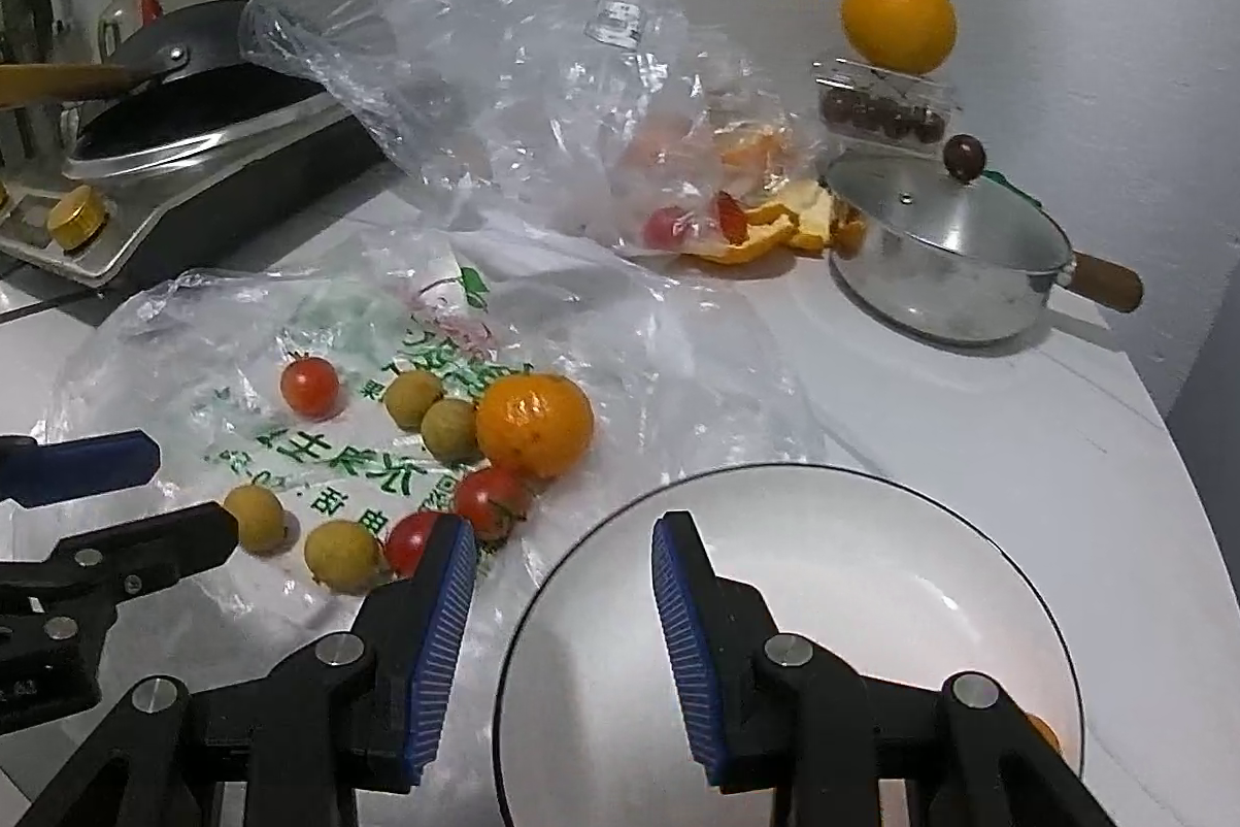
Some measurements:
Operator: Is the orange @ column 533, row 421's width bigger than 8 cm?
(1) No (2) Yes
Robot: 1
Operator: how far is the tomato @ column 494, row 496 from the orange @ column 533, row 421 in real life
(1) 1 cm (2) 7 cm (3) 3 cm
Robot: 3
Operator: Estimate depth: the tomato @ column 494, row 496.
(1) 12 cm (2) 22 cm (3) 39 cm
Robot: 2
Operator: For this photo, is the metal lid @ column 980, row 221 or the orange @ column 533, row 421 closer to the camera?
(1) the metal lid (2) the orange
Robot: 2
